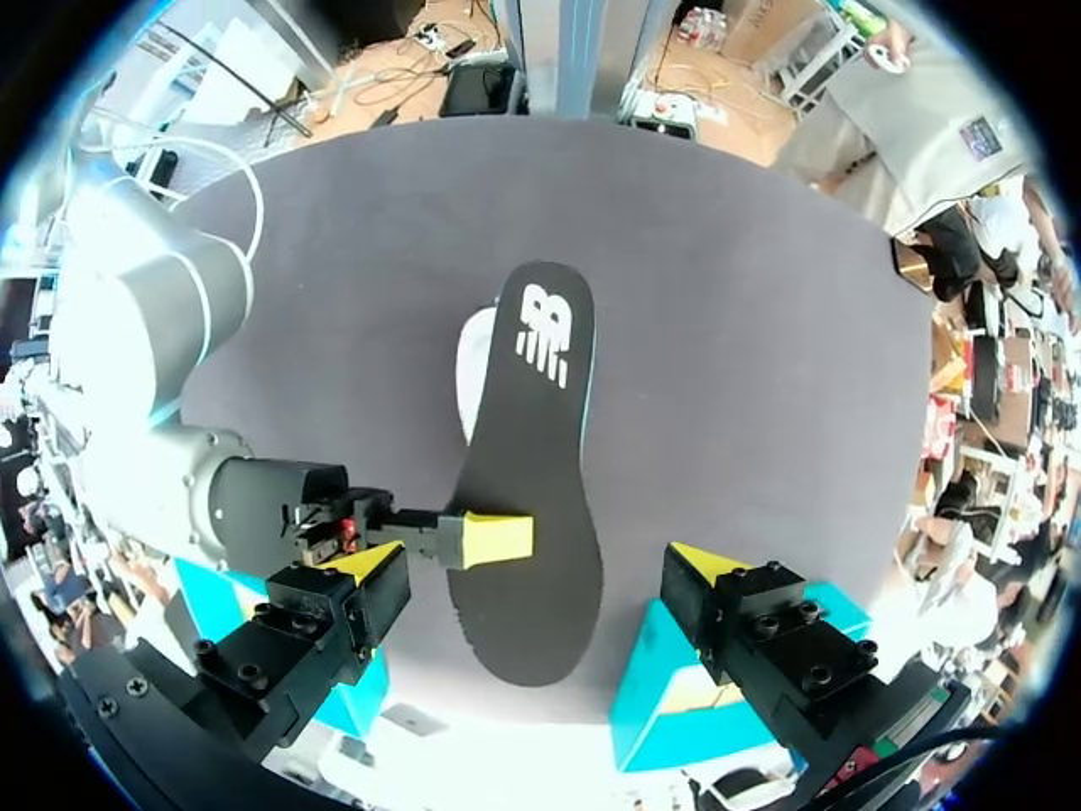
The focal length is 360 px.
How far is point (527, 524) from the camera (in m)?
0.17
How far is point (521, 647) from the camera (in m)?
0.17
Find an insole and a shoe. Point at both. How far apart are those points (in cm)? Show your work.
Insole: at (532, 438), depth ≈ 17.7 cm
Shoe: at (477, 359), depth ≈ 31.7 cm
Offset in the image plane ≈ 8.0 cm
Depth offset = 31.7 - 17.7 = 14.0 cm
Distance = sqrt(offset in the image plane^2 + depth offset^2) = sqrt(8.0^2 + 14.0^2) = 16.1 cm
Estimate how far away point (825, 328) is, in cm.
38.1
